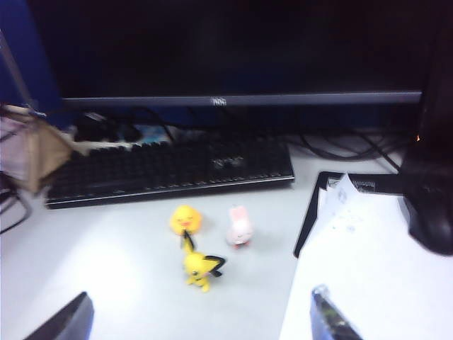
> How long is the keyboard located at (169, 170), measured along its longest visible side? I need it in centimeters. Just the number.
41.7
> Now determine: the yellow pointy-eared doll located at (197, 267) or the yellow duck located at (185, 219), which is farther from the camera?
yellow duck
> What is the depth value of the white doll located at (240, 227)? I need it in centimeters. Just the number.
40.1
